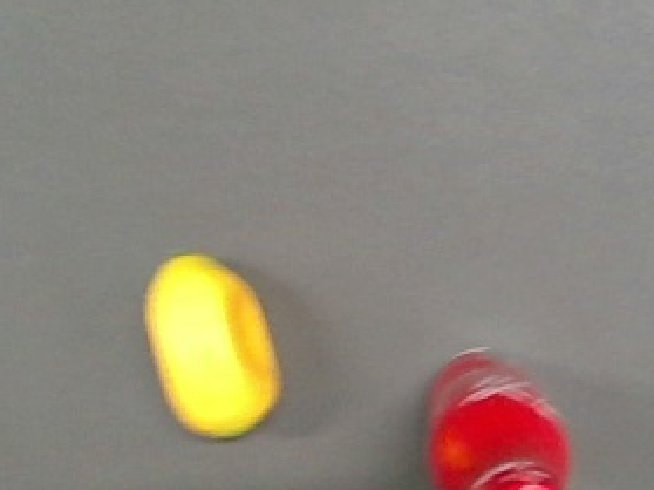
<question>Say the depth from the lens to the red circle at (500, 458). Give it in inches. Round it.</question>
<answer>11</answer>
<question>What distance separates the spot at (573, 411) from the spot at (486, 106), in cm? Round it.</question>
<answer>15</answer>
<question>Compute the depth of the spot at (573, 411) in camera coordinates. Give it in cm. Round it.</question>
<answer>42</answer>
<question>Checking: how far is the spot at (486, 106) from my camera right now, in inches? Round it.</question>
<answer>17</answer>
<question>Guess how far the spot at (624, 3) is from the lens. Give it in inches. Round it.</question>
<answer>16</answer>
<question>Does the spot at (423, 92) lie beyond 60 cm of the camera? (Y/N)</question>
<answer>N.</answer>
